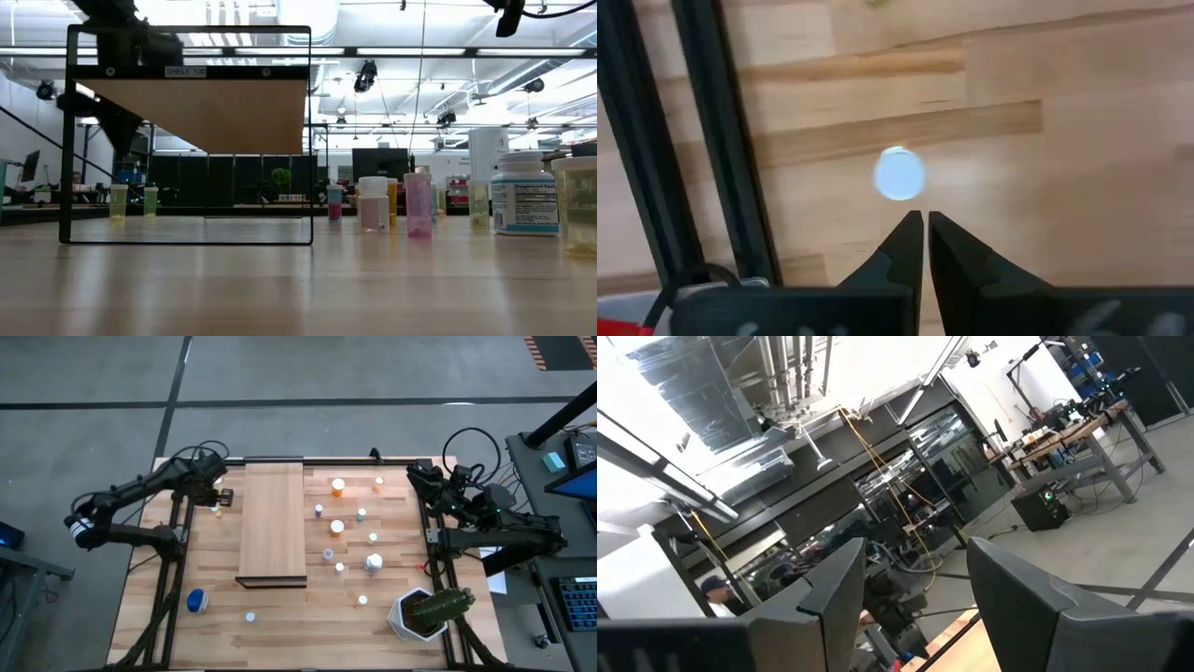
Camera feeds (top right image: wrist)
Left or right of the gripper: the black frame rail at pixel <708, 140>? Format: JSON
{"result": "left"}
What is the depth gap between the gripper fingertips and the black frame rail at pixel <708, 140>, along the approach direction only (centimetres)? Format: JSON
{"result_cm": 8.4}
Need the vertical delta between the gripper's pointing axis and the black frame rail at pixel <708, 140> in tool coordinates. Use centimetres. Format: JSON Positive means down.
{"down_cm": -0.9}
